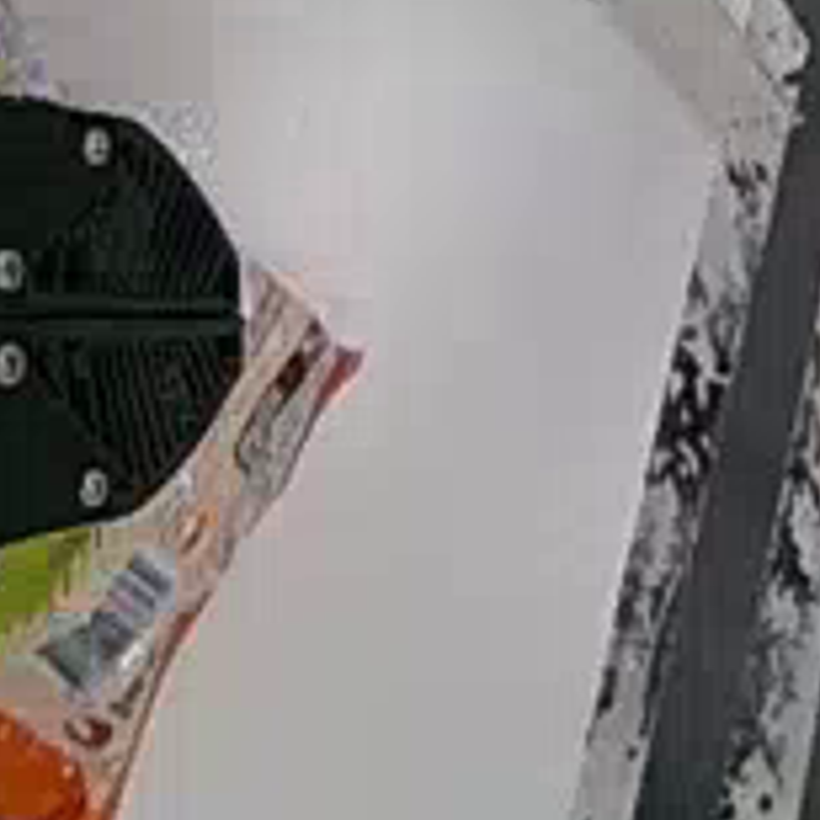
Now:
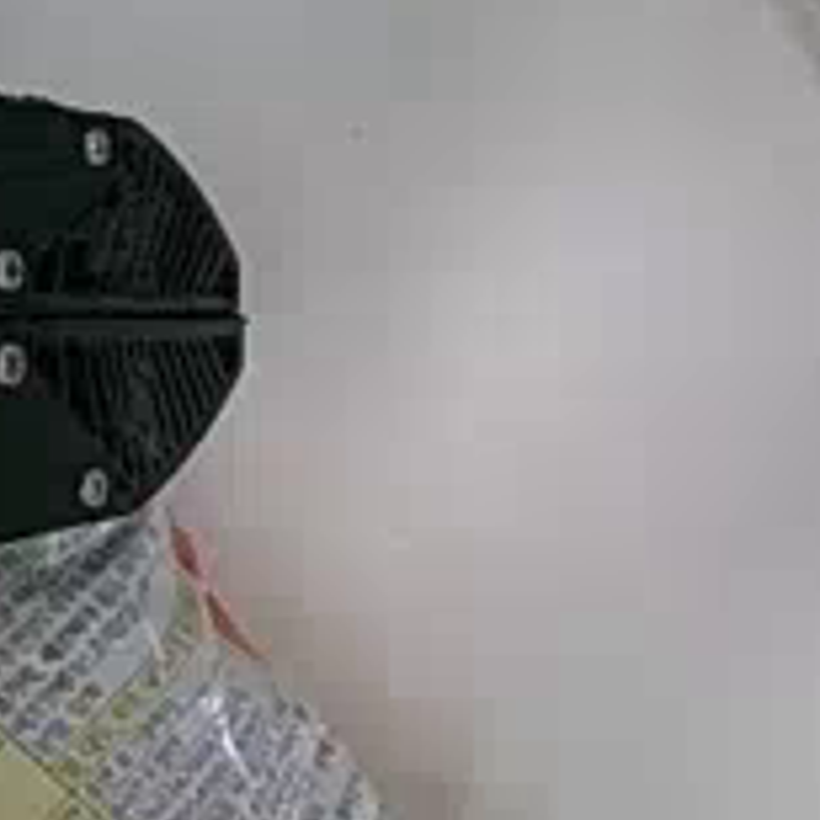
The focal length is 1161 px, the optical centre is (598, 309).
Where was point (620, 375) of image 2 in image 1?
[298, 161]
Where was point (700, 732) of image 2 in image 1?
[419, 471]
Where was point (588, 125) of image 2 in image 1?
out of view
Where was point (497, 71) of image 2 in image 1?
out of view
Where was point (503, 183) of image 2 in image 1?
out of view
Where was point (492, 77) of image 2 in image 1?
out of view
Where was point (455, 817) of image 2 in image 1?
hidden
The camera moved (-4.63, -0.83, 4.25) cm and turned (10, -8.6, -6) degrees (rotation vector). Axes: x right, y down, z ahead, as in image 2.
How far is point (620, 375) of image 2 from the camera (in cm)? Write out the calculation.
Same point in image 1: (298, 161)
Lens distortion: small
With the camera's turn undone = (298, 161) rotated by (-10, 8.6, 6) degrees = (486, 345)
Shift in x = 486 - 620 = -134 px
Pixels from centre = 486 - 598 = -112 px
Depth = (focal length * move right - pixels from centre * move ahead) / shift = (1161 * (-4.63) - (-112) * 4.25) / (-134) = (-5375.43 - (-476)) / (-134) = -4899.43 / (-134) = 36.6 cm
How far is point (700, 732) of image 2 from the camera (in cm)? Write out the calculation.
Same point in image 1: (419, 471)
Lens distortion: small
With the camera's turn undone = (419, 471) rotated by (-10, 8.6, 6) degrees = (564, 670)
Shift in x = 564 - 700 = -136 px
Pixels from centre = 564 - 598 = -34 px
Depth = (focal length * move right - pixels from centre * move ahead) / shift = (1161 * (-4.63) - (-34) * 4.25) / (-136) = (-5375.43 - (-144.5)) / (-136) = -5230.93 / (-136) = 38.5 cm
